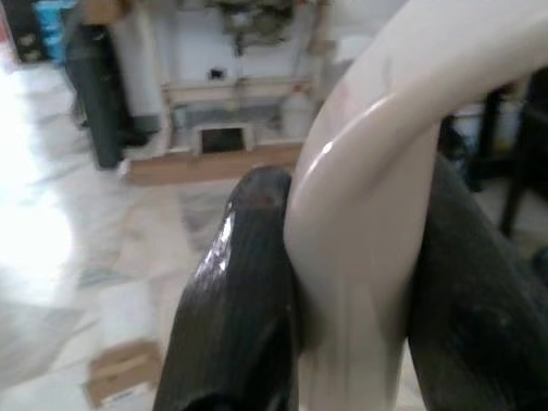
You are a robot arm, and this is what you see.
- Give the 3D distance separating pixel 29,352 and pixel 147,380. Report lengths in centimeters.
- 33.8 cm
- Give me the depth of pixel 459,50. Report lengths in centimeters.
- 7.8 cm
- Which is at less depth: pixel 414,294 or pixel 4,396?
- pixel 414,294
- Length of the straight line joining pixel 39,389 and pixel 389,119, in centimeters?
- 113.5 cm
